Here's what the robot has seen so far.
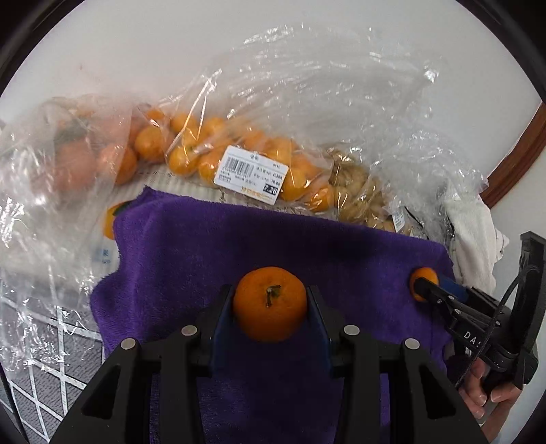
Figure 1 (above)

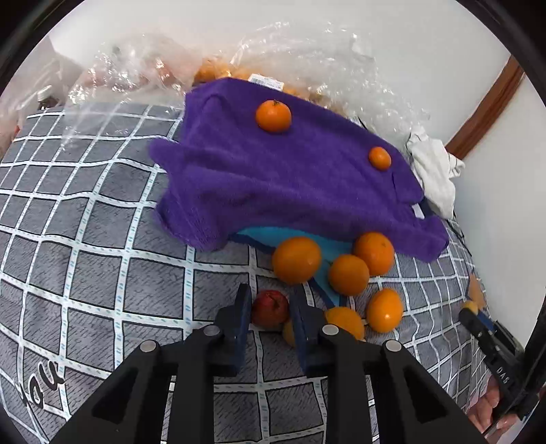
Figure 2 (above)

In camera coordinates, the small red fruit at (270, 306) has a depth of 11.3 cm.
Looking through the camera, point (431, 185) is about 31.5 cm away.
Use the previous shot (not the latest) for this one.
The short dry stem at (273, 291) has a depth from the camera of 10.1 cm.
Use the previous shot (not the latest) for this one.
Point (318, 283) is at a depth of 16.0 cm.
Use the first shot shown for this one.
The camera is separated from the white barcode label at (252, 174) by 17.1 cm.
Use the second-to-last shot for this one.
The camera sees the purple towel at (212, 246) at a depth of 12.7 cm.
